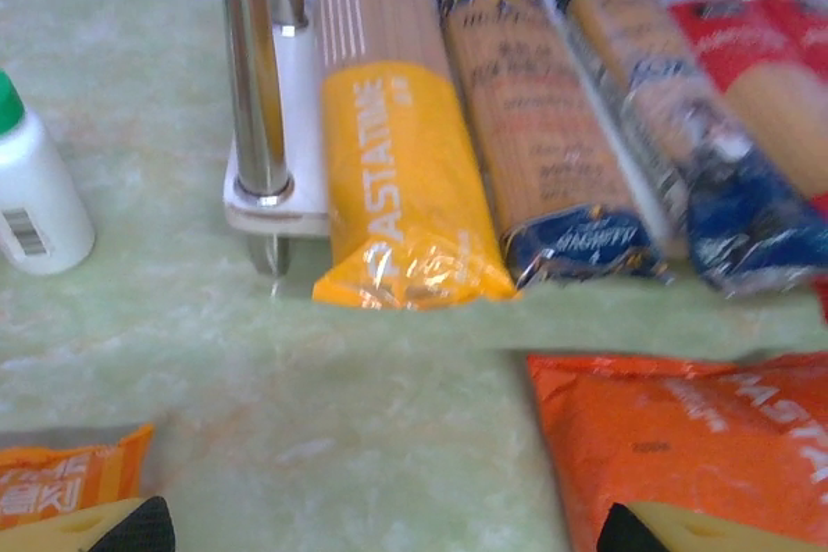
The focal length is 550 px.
In this wrist-cam shot, is the blue-orange bag at pixel <36, 477> on the left or the right side of the fingers? Return JSON. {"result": "left"}
which way to nudge the arm for the orange bag at pixel <717, 465>, left or right
Return JSON. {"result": "right"}
Need depth of the blue-orange bag at pixel <36, 477> from the camera. Use cm. Return JSON. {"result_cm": 21.5}
whats the distance to the shelf leg at pixel <260, 103> from the gripper fingers
Use cm. Return JSON. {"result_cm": 19.2}
